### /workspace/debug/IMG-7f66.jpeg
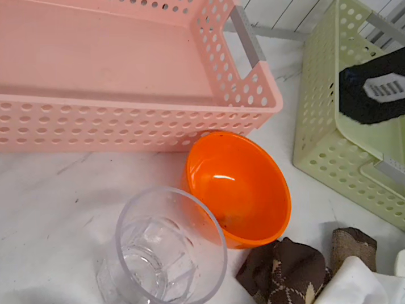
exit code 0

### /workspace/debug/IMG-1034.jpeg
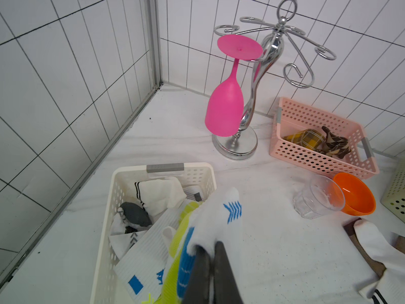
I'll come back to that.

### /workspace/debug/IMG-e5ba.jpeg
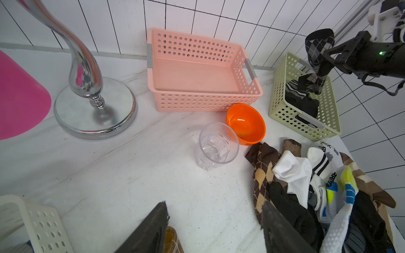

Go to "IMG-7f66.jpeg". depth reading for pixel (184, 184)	34 centimetres
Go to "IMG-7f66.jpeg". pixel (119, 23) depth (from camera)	47 centimetres
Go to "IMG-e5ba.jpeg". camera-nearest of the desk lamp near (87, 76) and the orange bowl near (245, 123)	The desk lamp
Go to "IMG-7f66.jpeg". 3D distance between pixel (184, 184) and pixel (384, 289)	21 centimetres
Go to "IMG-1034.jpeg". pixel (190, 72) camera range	66 centimetres
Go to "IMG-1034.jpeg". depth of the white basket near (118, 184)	35 centimetres
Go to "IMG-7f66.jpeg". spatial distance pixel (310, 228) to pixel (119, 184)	23 centimetres
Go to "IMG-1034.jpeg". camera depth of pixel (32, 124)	33 centimetres
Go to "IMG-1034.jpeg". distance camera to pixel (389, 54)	46 centimetres
